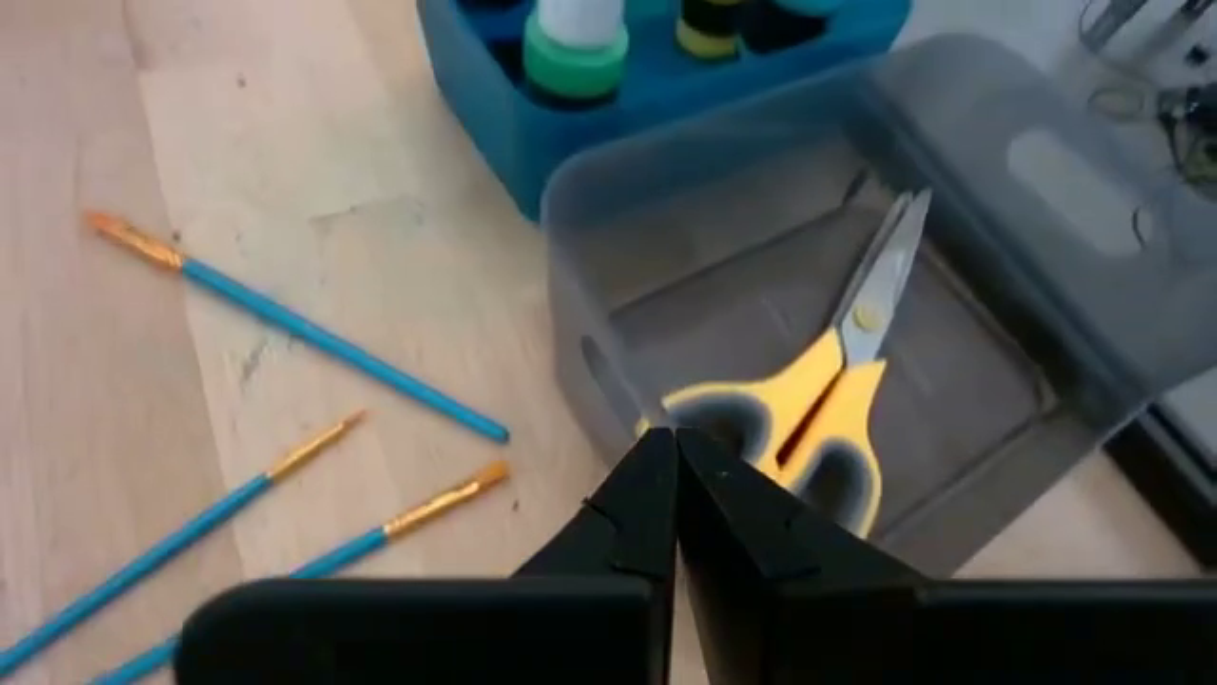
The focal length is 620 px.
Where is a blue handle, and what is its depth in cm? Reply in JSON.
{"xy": [269, 311], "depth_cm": 21.3}
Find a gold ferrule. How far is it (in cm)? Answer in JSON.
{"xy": [297, 457], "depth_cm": 19.3}
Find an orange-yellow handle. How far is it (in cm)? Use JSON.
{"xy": [830, 465], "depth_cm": 19.8}
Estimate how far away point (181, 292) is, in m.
0.215
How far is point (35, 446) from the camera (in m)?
0.184
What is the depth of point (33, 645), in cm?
16.0
